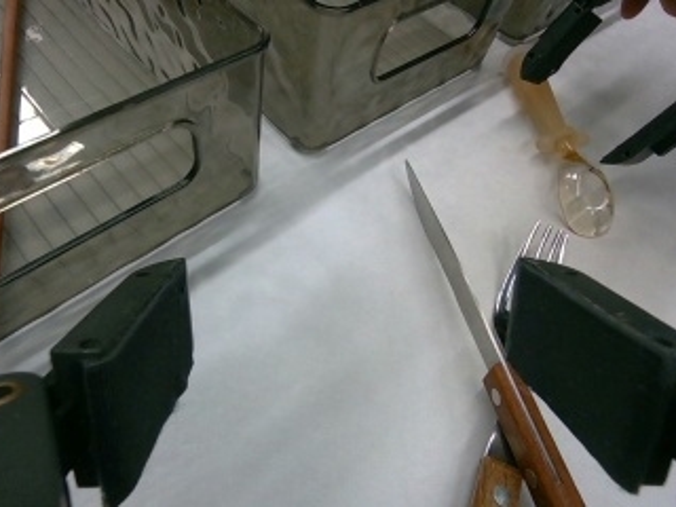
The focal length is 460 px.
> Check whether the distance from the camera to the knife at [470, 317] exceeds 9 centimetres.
yes
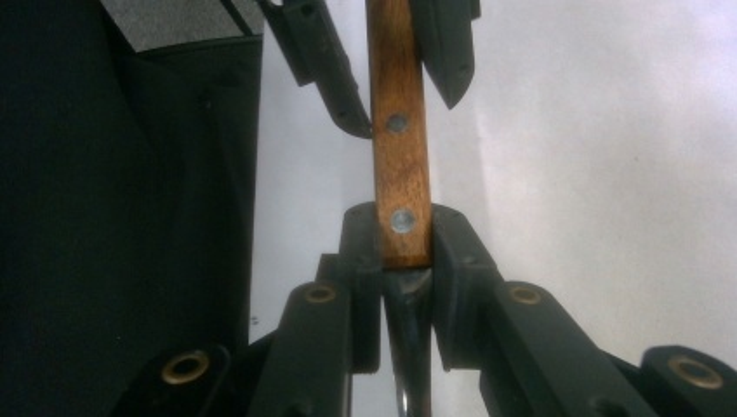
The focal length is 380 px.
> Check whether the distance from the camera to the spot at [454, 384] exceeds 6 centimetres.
yes
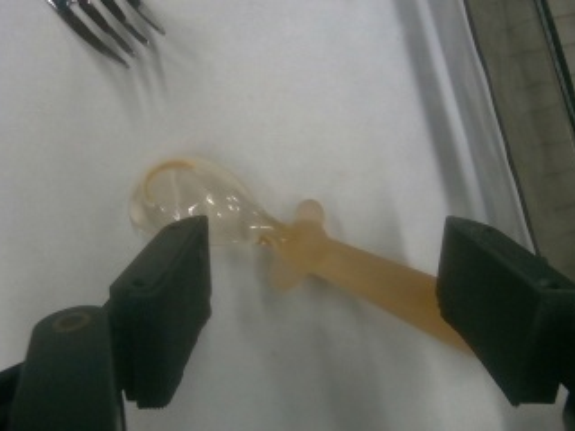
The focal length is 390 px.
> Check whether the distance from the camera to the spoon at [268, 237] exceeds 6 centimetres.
yes
